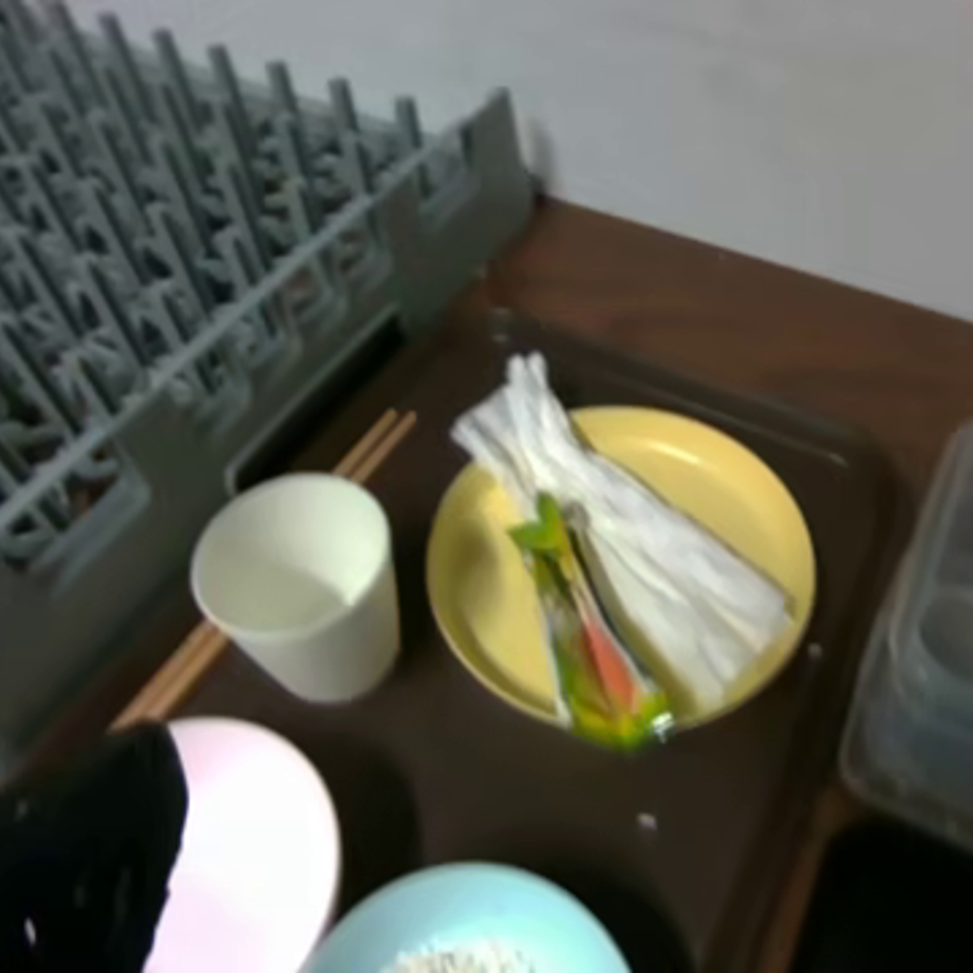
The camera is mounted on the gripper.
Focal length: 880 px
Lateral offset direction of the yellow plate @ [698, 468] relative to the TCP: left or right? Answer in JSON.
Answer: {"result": "right"}
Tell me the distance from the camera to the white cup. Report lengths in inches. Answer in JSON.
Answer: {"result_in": 15.2}
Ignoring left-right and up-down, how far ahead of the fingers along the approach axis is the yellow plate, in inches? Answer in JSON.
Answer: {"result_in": 14.2}
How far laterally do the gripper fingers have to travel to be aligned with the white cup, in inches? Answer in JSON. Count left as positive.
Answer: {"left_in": 5.4}
